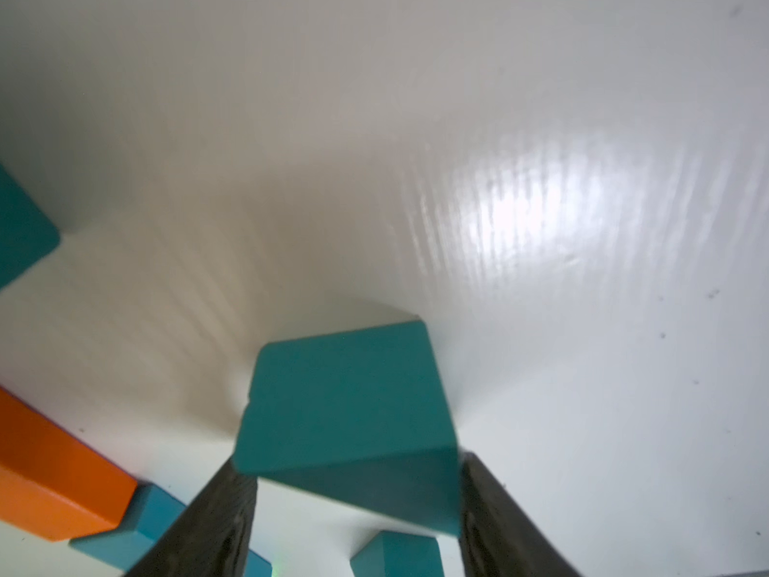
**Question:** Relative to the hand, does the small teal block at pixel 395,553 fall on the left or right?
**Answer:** Right

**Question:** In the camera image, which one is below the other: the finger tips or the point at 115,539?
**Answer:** The point at 115,539

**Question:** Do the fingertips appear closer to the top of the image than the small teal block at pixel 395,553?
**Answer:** Yes

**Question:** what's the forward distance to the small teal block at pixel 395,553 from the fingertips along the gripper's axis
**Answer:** About 15 mm

